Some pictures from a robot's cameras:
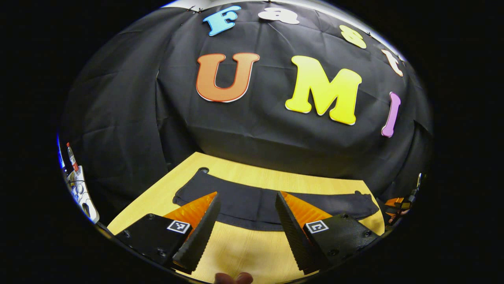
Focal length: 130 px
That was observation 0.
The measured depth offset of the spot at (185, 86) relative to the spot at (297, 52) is 5.1 inches.
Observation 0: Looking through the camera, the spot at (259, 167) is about 24.6 inches away.
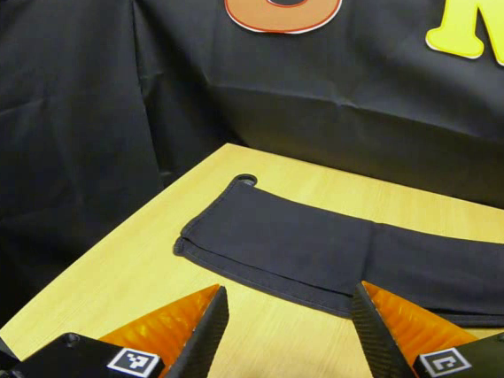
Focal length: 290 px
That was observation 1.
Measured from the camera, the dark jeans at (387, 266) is 15.2 inches away.
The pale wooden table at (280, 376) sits 10.1 inches from the camera.
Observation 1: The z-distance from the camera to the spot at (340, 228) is 18.4 inches.
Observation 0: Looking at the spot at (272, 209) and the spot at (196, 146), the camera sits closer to the spot at (272, 209).
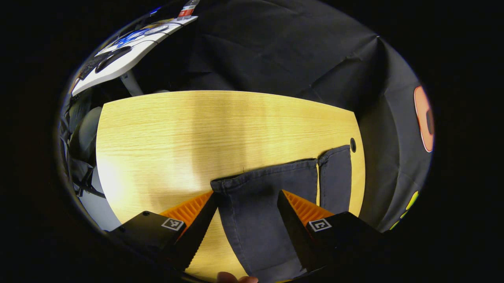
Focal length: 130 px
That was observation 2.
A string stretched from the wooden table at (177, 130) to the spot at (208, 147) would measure 2.1 inches.
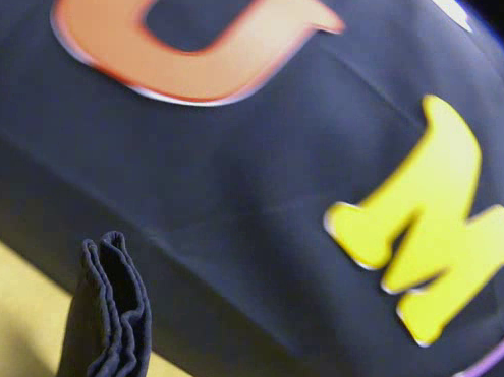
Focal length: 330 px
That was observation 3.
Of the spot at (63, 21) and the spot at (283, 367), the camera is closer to the spot at (63, 21).
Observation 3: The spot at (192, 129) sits 13.6 inches from the camera.
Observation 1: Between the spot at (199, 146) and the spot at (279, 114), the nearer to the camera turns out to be the spot at (279, 114).
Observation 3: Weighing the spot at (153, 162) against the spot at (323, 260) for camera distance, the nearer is the spot at (153, 162).
